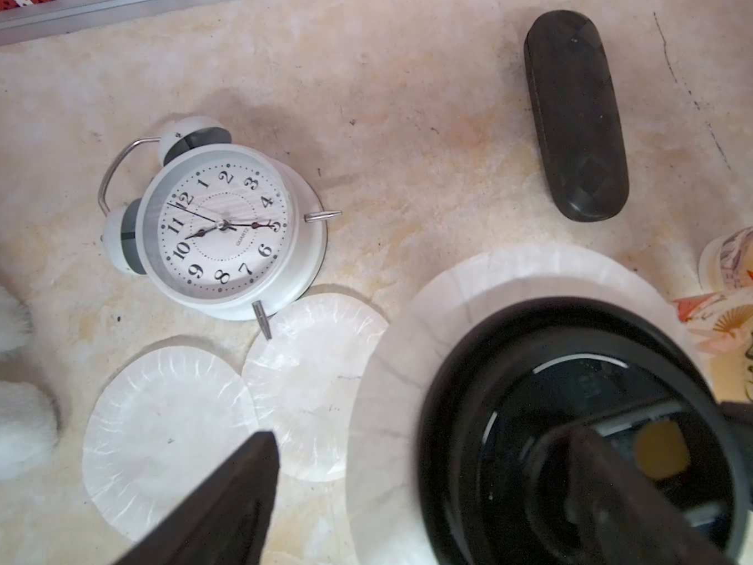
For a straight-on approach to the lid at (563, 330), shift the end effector 3.7 cm right and 2.4 cm up.
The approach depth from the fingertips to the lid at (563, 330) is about 1.4 cm.
